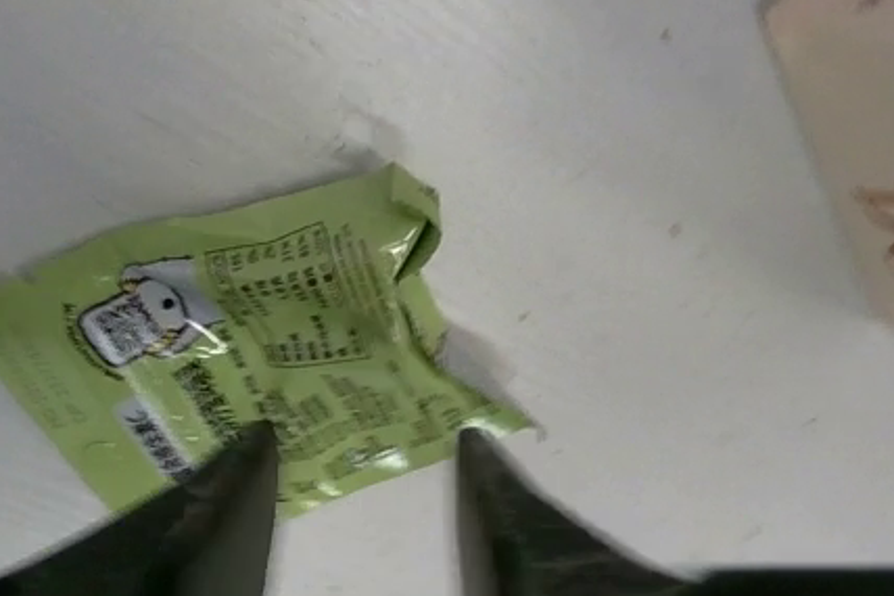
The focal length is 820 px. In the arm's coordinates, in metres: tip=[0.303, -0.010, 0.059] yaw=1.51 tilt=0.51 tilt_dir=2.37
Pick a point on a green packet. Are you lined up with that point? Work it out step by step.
Green packet: at (287, 310)
Spot straight below the gripper: (321, 366)
Gap right in the image ≈ -0.006 m
Gap up in the image ≈ 0.013 m
Image right, in the arm's axes = (cos(yaw), sin(yaw)) = (cos(1.51), sin(1.51)) = (0.061, 0.998)
Image up, in the arm's axes = (-sin(yaw), cos(yaw)) = (-0.998, 0.061)
Move = gap right × image right + gap up × image up = -0.006 × (0.061, 0.998) + 0.013 × (-0.998, 0.061) = (-0.013, -0.005) m
New position = tip + move = (0.303, -0.010) + (-0.013, -0.005) = (0.290, -0.015) m
Distance to move = √((-0.013)² + (-0.005)²) = 0.014 m
Lined up (within 0.02 m)? 0.014 < 0.02, so yes
